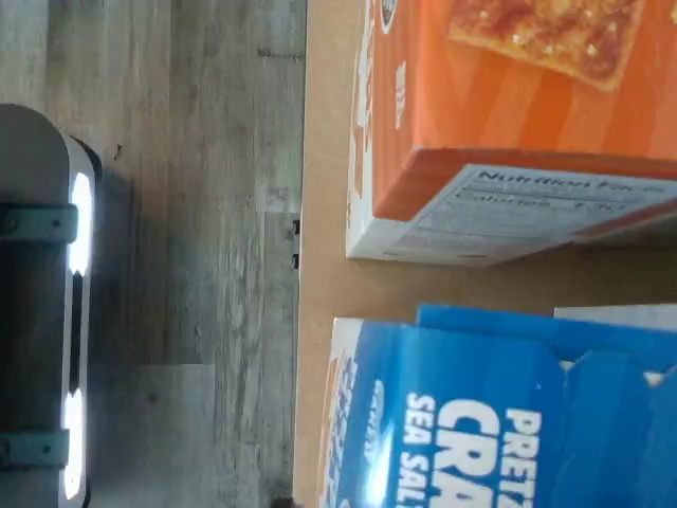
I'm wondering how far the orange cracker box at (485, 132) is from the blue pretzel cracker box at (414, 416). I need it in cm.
5.2
